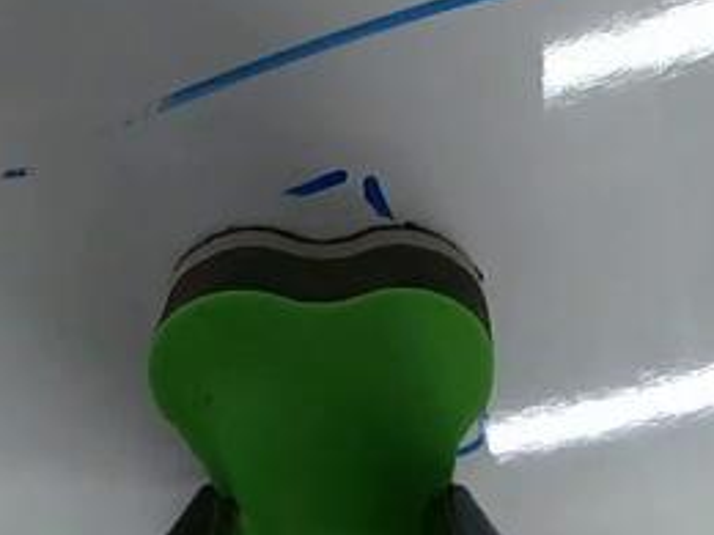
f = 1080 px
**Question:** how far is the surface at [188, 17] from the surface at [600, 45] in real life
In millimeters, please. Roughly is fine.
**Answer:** 46 millimetres.

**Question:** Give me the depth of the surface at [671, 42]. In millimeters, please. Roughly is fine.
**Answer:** 124 millimetres.

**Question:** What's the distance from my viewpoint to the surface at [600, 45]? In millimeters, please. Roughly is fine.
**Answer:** 124 millimetres.

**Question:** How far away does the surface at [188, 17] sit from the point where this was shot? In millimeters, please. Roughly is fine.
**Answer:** 124 millimetres.

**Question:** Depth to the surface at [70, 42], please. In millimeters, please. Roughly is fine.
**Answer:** 126 millimetres.

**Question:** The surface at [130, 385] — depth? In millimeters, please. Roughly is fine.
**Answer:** 150 millimetres.

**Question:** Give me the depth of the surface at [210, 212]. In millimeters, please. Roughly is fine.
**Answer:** 136 millimetres.

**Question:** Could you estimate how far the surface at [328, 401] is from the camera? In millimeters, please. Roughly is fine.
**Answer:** 129 millimetres.

